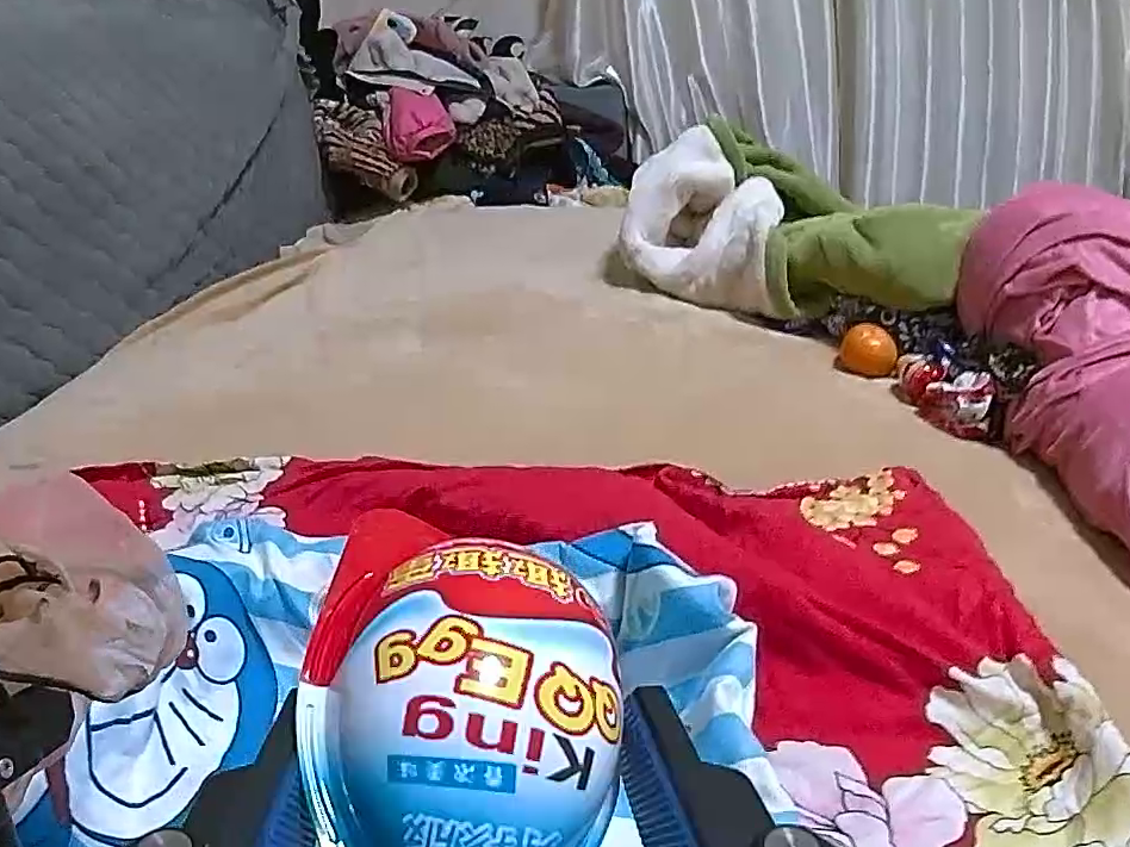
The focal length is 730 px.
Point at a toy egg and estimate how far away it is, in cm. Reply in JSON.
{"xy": [458, 746], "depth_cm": 8.7}
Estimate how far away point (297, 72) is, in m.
1.46
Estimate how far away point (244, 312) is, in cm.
94.5
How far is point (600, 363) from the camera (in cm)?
72.8
